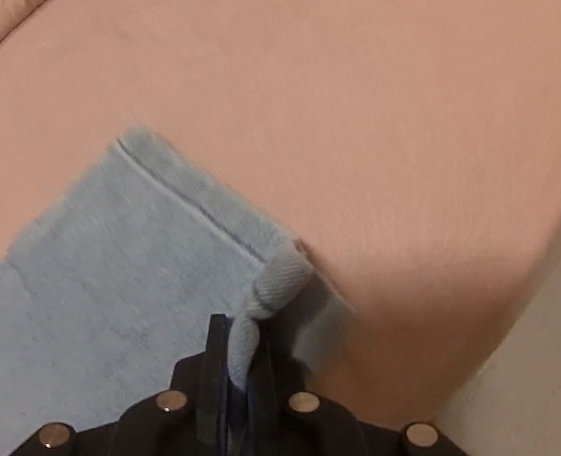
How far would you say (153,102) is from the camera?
0.619ft

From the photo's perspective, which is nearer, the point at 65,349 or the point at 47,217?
the point at 65,349

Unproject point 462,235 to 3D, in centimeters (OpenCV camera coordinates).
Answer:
(6.1, 0.2, 11.8)

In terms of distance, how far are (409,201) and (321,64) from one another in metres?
0.084

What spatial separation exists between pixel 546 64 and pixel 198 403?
0.661 ft

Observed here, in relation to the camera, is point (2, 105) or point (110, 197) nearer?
point (110, 197)

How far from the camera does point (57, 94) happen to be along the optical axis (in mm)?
234

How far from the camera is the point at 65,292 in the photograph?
143 millimetres

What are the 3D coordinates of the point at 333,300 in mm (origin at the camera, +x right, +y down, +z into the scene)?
(17, 22, 117)

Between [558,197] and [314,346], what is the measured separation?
10.4cm

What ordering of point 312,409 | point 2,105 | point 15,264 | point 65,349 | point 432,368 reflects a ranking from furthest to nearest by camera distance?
point 2,105, point 15,264, point 65,349, point 432,368, point 312,409

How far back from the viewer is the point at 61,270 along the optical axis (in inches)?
5.86

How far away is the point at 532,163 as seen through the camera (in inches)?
4.81

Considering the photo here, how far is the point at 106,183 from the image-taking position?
165 mm

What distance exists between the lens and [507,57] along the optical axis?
0.487 feet

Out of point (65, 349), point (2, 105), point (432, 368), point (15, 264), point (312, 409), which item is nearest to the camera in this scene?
point (312, 409)

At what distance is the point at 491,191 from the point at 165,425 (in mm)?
124

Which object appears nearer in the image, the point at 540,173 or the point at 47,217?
the point at 540,173

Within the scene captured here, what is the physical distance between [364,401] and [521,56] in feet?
0.557

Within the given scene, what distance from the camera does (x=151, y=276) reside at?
0.450ft

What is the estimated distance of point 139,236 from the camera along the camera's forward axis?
0.146 m

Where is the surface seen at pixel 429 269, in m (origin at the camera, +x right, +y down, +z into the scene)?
(0.048, 0.013, 0.117)

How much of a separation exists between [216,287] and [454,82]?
131 mm
